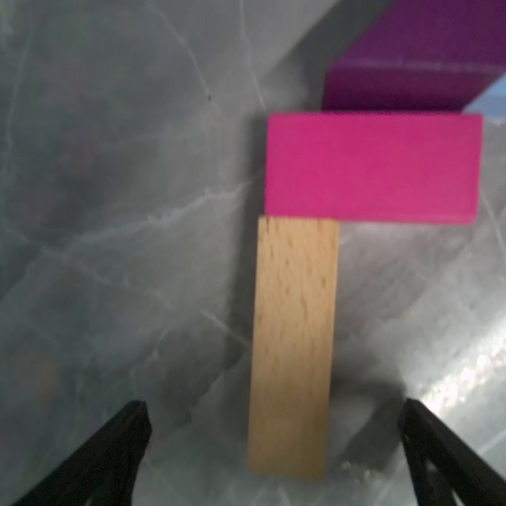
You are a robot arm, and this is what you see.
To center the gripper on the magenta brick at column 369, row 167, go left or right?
Compared with the jaws, the magenta brick at column 369, row 167 is off to the right.
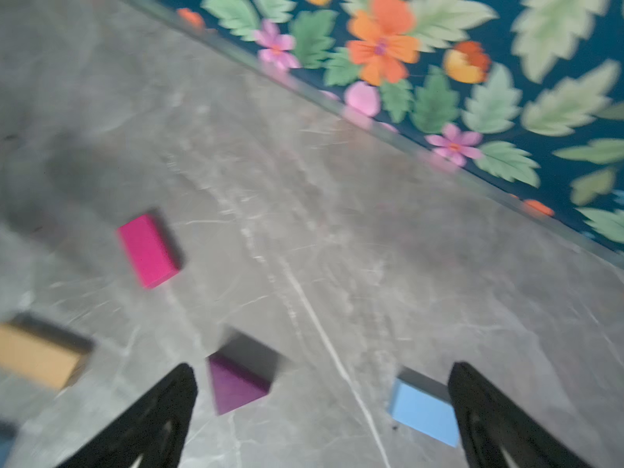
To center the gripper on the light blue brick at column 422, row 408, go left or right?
Compared with the jaws, the light blue brick at column 422, row 408 is off to the right.
